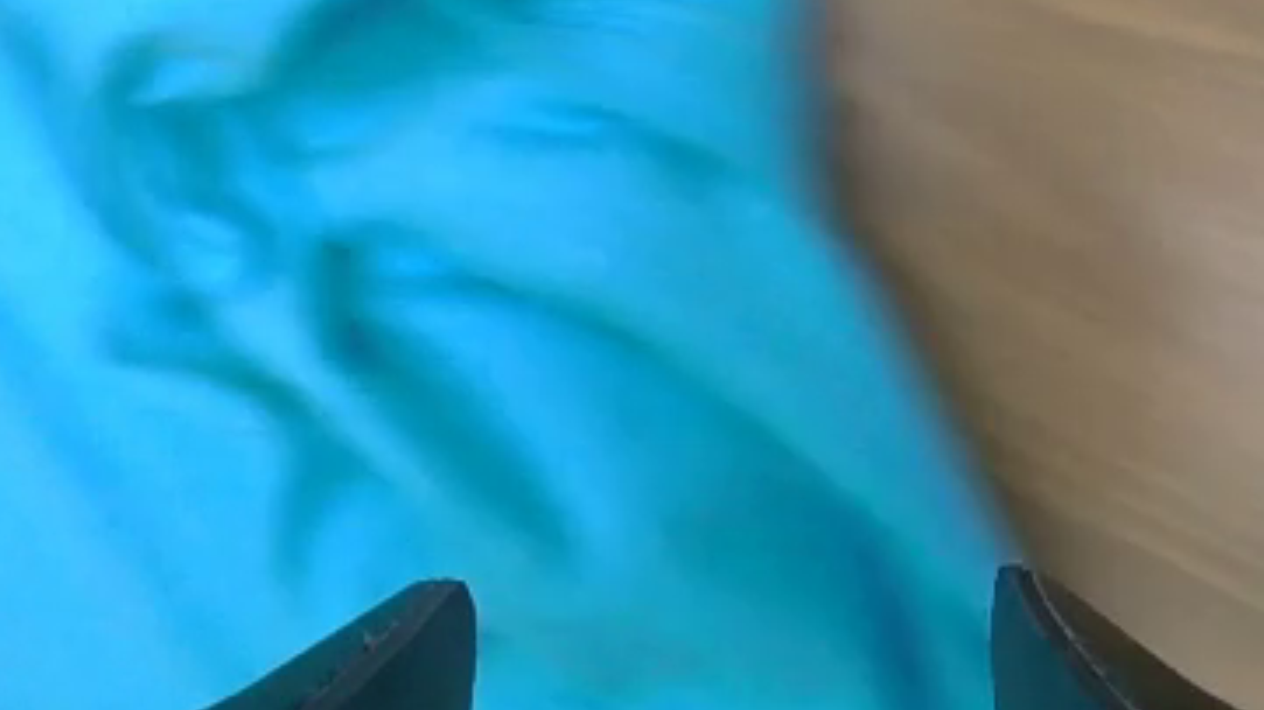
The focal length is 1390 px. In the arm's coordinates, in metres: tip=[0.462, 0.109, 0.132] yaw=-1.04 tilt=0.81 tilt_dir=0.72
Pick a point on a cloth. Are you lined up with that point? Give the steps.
Cloth: at (229, 204)
Going straight down, the gripper lands at: (860, 486)
Gap right in the image ≈ -0.119 m
Gap up in the image ≈ 0.052 m
Image right, in the arm's axes = (cos(yaw), sin(yaw)) = (cos(-1.04), sin(-1.04)) = (0.506, -0.862)
Image up, in the arm's axes = (-sin(yaw), cos(yaw)) = (0.862, 0.506)
Move = gap right × image right + gap up × image up = -0.119 × (0.506, -0.862) + 0.052 × (0.862, 0.506) = (-0.015, 0.129) m
Goal = tip + move = (0.462, 0.109) + (-0.015, 0.129) = (0.447, 0.238) m
Distance to move = √((-0.015)² + 0.129²) = 0.130 m
Lined up (within 0.02 m)? 0.130 ≥ 0.02, so no
